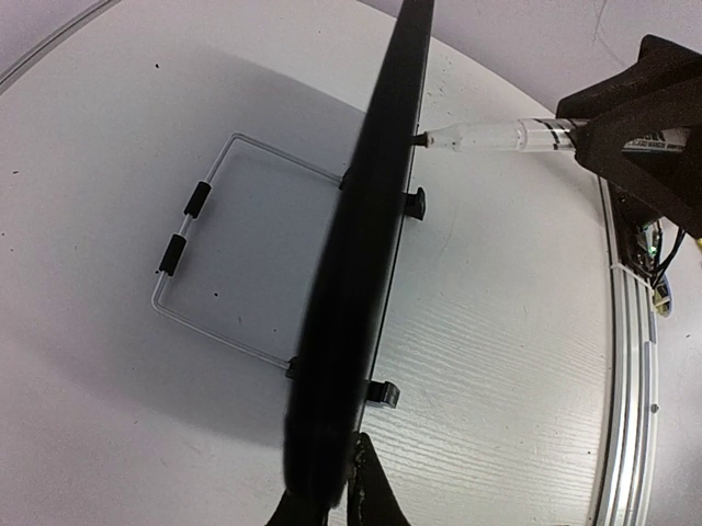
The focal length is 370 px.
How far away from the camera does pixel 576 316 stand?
0.335 meters

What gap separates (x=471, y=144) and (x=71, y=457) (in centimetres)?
26.1

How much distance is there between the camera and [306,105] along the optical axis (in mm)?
335

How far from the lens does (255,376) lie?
224 mm

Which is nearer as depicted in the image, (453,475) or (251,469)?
(251,469)

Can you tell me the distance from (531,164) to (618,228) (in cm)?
16.1

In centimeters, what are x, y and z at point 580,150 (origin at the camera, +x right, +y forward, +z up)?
(7.0, 9.2, 3.1)

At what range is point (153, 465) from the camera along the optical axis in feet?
0.592

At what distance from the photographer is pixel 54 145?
0.786ft

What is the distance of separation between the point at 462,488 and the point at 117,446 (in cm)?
23.7

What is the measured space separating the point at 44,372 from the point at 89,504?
0.088m

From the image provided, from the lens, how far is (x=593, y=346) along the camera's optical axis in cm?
32.6

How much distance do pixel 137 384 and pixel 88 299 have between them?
0.066m

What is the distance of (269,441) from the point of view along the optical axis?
0.209 m

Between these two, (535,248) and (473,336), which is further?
(535,248)

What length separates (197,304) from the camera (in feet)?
0.760

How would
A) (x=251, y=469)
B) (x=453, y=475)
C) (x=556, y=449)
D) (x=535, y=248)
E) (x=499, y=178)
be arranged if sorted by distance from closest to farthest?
(x=251, y=469) → (x=453, y=475) → (x=556, y=449) → (x=535, y=248) → (x=499, y=178)

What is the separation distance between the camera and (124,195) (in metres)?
0.244

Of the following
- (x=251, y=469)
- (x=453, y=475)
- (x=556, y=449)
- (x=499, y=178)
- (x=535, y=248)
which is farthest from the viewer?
(x=499, y=178)

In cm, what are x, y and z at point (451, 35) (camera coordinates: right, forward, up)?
(17.1, 49.5, 34.3)

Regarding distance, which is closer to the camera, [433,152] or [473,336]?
[473,336]

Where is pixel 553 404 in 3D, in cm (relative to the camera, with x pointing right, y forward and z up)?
(19.2, 28.3, -13.4)

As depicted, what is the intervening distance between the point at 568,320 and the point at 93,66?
0.544 metres
